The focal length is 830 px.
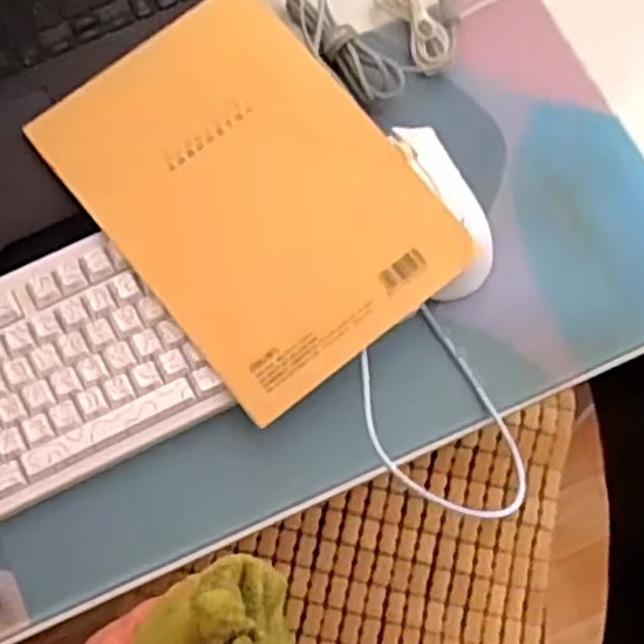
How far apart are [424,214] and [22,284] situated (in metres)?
0.266

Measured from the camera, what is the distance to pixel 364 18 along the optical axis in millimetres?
685

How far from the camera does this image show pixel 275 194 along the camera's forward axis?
0.574 metres

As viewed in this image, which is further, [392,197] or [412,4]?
[412,4]

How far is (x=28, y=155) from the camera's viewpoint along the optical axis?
1.833 ft

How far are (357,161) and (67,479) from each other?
281 millimetres

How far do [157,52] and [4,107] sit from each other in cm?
10.9

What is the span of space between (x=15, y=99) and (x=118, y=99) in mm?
70

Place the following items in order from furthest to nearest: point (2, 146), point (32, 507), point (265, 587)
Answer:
point (2, 146)
point (32, 507)
point (265, 587)

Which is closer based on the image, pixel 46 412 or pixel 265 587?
pixel 265 587

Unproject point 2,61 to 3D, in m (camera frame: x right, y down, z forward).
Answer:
(-0.216, -0.175, 0.563)

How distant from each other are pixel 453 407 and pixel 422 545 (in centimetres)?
36.1

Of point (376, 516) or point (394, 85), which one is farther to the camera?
point (376, 516)

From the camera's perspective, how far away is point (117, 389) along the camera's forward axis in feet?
1.716

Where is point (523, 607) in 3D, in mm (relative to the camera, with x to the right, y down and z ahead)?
(210, 299, 878)

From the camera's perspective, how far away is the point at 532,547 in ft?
2.950

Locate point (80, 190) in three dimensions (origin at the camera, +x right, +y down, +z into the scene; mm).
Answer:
(-162, -88, 556)

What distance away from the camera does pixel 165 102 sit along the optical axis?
56.9cm

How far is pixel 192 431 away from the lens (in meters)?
0.547

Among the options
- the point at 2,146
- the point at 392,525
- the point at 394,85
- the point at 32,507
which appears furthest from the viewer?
the point at 392,525

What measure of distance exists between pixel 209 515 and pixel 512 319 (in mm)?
249

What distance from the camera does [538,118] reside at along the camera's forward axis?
0.652 meters

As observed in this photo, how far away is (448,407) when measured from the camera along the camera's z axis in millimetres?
569
